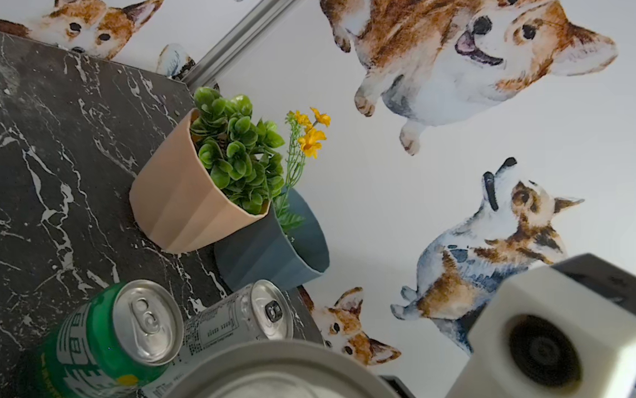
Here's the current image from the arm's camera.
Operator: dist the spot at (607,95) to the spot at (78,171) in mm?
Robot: about 724 mm
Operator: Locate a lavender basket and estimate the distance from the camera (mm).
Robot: I'd need a view that shows the lavender basket, and this one doesn't.
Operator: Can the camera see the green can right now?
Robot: yes
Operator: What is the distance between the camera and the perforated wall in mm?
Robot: I can't see the perforated wall here.
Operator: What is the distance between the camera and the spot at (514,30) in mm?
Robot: about 632 mm
